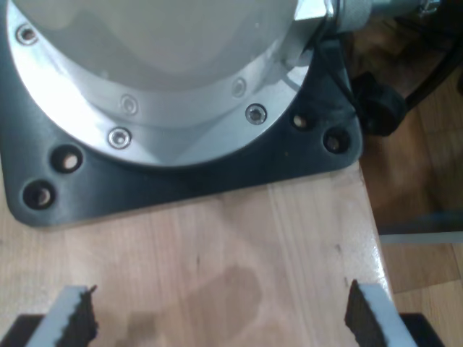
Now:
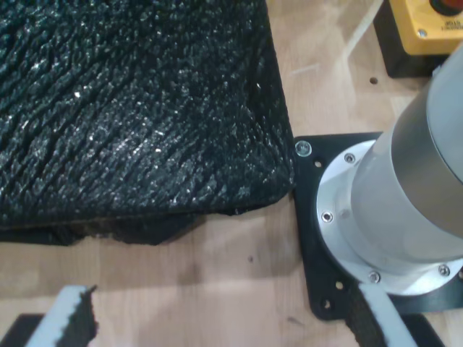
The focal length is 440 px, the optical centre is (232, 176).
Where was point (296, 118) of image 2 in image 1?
out of view
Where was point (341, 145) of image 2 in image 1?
out of view
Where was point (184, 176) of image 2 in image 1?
out of view
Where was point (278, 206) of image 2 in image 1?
out of view
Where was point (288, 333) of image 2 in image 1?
out of view
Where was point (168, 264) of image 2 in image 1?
out of view
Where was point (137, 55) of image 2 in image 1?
out of view
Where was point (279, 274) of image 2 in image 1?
out of view
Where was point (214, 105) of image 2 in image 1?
out of view
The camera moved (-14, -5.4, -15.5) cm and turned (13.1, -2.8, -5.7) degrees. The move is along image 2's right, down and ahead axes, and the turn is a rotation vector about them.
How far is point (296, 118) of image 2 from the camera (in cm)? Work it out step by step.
Same point in image 1: out of view, so can't triangulate
Depth ≈ 38.3 cm
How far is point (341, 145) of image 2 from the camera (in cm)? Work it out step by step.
Same point in image 1: out of view, so can't triangulate
Depth ≈ 36.9 cm
